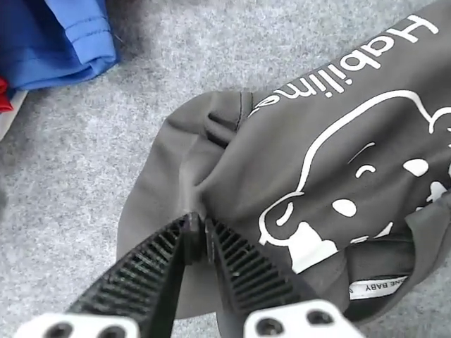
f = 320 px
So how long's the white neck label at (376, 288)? roughly 2.6 cm
